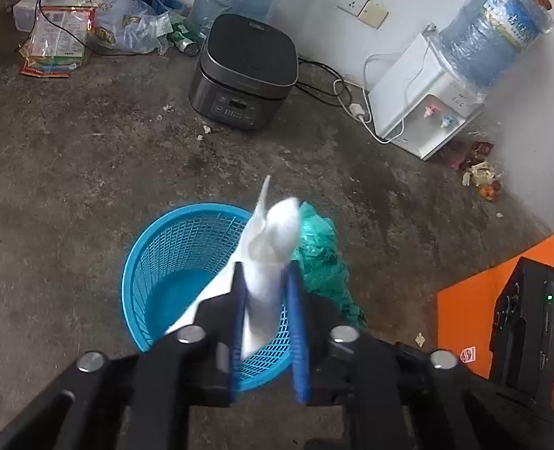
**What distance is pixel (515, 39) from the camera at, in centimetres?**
Estimated at 64.4 cm.

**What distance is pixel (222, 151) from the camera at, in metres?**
Roughly 0.762 m.

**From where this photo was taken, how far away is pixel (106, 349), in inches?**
About 18.9 in from the camera.

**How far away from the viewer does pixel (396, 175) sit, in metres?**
Pixel (396, 175) sits about 1.034 m away.

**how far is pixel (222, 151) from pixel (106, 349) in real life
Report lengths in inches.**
Roughly 20.3 in.

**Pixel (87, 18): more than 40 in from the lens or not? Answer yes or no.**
No.

